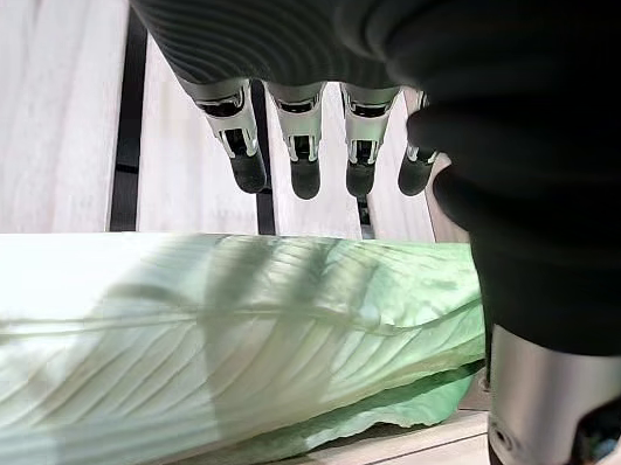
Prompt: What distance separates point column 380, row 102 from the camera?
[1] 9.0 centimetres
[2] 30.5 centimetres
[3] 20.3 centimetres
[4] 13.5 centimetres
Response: 4

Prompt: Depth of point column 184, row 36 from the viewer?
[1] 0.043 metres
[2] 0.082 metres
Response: 2

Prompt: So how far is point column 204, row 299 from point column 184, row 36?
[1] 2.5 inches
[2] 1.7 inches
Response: 1

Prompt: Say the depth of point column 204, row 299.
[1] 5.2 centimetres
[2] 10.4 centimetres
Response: 2

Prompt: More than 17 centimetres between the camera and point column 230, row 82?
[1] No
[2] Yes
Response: 1

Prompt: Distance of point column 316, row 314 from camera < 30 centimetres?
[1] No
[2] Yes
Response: 2

